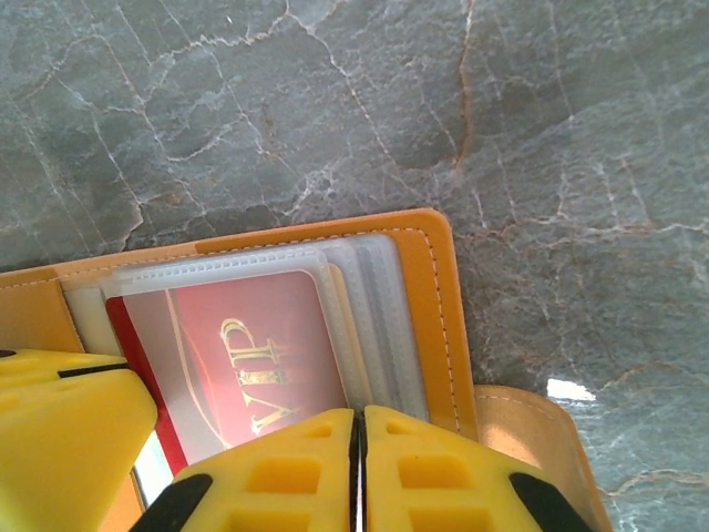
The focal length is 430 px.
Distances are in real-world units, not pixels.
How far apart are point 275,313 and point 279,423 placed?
2.8 centimetres

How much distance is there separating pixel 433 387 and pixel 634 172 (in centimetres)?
5.5

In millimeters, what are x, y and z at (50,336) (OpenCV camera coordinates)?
(-83, 20, 115)

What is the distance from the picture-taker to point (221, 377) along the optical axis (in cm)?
9.9

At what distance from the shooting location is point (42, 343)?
11.6 centimetres

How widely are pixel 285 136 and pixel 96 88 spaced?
0.156ft

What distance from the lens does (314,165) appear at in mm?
90

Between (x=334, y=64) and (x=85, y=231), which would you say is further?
(x=85, y=231)

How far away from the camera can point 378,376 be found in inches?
3.59

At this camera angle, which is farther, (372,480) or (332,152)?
(332,152)

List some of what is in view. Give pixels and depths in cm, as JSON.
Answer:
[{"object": "card holder", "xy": [442, 310], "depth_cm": 8.6}, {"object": "red credit card", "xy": [243, 356], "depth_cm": 9.6}]

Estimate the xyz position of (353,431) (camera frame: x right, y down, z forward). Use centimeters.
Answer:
(-0.1, 3.0, 7.7)

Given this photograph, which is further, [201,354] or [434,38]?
[201,354]

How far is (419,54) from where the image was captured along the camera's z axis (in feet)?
0.257

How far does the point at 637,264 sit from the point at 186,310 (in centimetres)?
9.2

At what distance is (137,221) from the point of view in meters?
0.107

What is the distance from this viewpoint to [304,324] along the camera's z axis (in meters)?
0.091

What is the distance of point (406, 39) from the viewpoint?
78mm
